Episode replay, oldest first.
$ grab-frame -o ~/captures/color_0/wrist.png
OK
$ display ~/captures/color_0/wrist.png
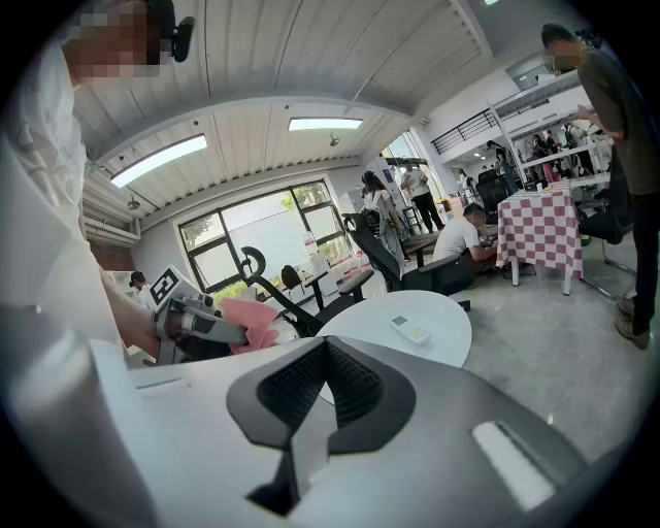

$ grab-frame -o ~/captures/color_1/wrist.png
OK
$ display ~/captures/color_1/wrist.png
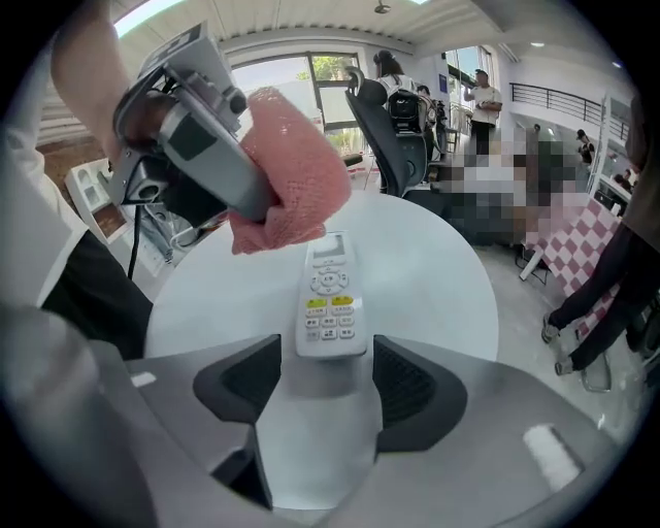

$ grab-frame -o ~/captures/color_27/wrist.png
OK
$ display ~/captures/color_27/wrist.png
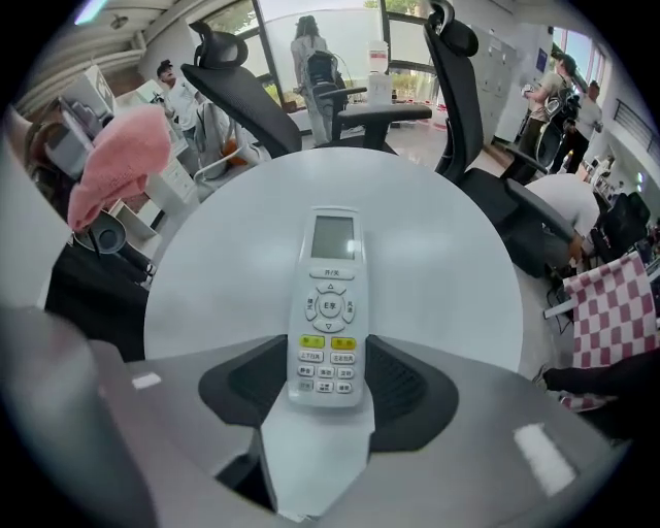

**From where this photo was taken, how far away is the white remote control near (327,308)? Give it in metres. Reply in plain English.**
The depth is 0.096 m.

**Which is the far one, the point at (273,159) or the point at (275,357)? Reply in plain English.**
Looks like the point at (273,159).

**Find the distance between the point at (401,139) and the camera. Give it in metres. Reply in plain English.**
1.813 m, roughly.

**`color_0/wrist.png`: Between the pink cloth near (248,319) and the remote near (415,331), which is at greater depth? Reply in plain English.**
That's the remote.

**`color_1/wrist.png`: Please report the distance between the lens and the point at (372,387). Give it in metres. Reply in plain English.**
Estimated at 0.084 m.

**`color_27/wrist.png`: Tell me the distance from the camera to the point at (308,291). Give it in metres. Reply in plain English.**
0.100 m.

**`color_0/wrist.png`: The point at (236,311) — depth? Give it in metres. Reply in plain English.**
Roughly 0.187 m.

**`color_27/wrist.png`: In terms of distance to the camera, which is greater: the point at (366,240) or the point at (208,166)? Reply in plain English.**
The point at (208,166) sits farther back.

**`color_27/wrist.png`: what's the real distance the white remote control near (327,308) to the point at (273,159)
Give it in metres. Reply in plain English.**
0.317 m

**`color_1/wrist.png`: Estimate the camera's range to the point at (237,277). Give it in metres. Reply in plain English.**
About 0.181 m from the camera.

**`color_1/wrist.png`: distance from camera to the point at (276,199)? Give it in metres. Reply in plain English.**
It's roughly 0.093 m from the lens.

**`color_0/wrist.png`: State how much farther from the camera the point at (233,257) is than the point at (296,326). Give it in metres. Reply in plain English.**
Something like 2.068 m.

